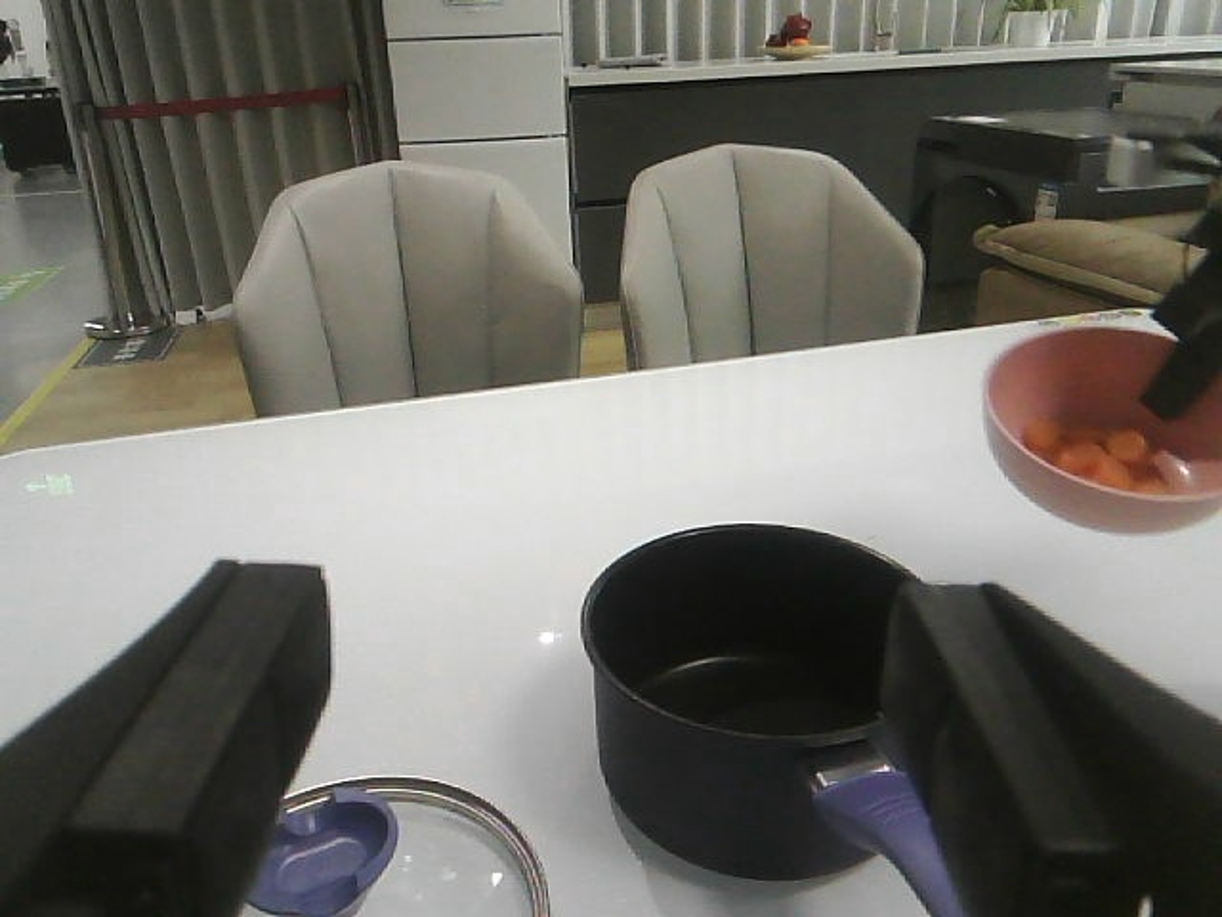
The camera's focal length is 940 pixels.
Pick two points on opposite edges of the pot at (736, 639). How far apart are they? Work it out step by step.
Actual size ≈ 17.1 cm
Opposite edges: (736, 525), (786, 879)
Apparent size = √((786 − 736)² + (879 − 525)²) = 358 px
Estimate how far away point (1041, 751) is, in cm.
9.0
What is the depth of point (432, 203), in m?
1.302
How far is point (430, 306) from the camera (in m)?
1.313
